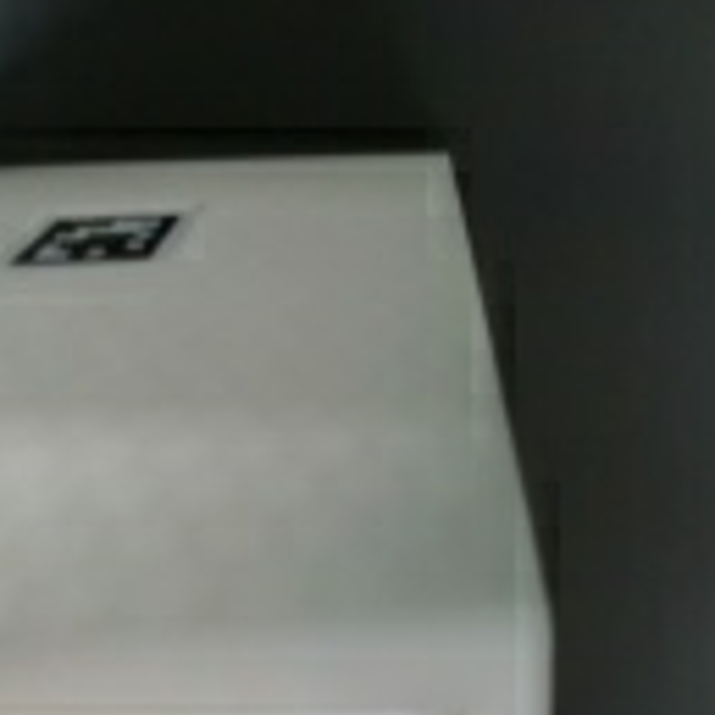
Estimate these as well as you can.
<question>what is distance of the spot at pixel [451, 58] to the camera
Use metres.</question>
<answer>0.175</answer>
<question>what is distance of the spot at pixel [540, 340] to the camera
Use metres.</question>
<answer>0.183</answer>
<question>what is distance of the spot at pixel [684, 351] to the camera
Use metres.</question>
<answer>0.181</answer>
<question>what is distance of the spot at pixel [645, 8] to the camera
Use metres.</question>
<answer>0.172</answer>
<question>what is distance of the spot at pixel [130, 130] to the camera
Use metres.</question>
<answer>0.180</answer>
